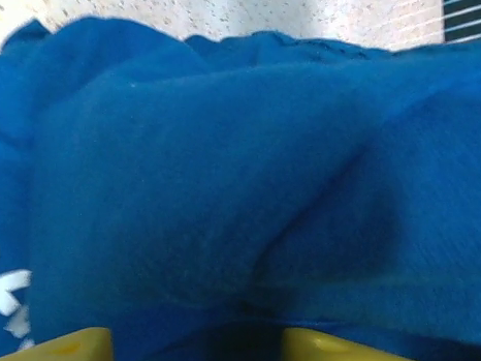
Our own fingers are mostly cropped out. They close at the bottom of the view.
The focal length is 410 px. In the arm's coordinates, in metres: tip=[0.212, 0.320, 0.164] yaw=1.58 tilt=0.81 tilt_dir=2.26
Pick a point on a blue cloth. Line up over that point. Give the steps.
Blue cloth: pixel (341, 148)
Where the gripper would land: (13, 267)
Offset right in the image: about -0.001 m
Offset up in the image: about 0.042 m
Image right, in the arm's axes = (cos(yaw), sin(yaw)) = (cos(1.58), sin(1.58)) = (-0.009, 1.000)
Image up, in the arm's axes = (-sin(yaw), cos(yaw)) = (-1.000, -0.009)
Move = offset right * image right + offset up * image up = -0.001 * (-0.009, 1.000) + 0.042 * (-1.000, -0.009) = (-0.042, -0.001) m
Goal = tip + move = (0.212, 0.320) + (-0.042, -0.001) = (0.170, 0.319) m
Length of the move = sqrt((-0.042)^2 + (-0.001)^2) = 0.042 m
Already lined up (within 0.02 m)? 0.042 >= 0.02, so no
